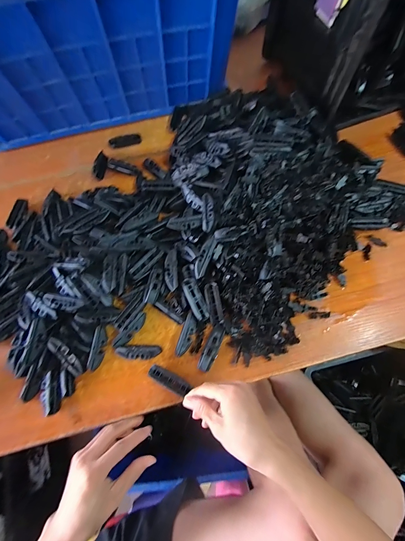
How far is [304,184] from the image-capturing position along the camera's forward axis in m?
0.435

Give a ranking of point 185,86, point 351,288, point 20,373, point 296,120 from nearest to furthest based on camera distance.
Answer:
point 20,373 < point 351,288 < point 296,120 < point 185,86

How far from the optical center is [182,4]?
421 mm

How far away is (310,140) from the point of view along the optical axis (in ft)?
1.597

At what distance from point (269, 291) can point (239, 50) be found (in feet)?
2.460

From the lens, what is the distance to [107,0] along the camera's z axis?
0.390 m

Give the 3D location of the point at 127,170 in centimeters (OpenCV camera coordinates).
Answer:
(-16.1, -21.7, 55.5)

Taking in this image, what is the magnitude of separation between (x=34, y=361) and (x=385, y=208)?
664mm

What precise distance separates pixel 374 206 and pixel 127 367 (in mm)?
535

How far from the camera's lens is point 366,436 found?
0.704 m

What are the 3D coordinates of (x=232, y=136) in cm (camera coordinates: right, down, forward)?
(5.7, -25.1, 48.1)

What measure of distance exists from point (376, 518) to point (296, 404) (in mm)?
183

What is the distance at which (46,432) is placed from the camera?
37.9 cm

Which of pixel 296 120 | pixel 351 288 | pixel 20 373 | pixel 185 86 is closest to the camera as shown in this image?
pixel 20 373

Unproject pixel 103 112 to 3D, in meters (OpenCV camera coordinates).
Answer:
(-0.226, -0.358, 0.583)

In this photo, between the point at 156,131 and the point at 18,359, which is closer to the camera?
the point at 18,359

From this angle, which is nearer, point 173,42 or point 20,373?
point 20,373

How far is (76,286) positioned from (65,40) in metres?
0.413

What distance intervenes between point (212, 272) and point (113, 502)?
1.032 ft

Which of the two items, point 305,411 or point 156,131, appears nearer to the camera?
point 305,411

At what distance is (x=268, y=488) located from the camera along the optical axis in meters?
0.326

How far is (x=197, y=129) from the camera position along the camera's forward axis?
1.683 ft

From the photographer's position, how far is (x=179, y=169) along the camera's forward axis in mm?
501
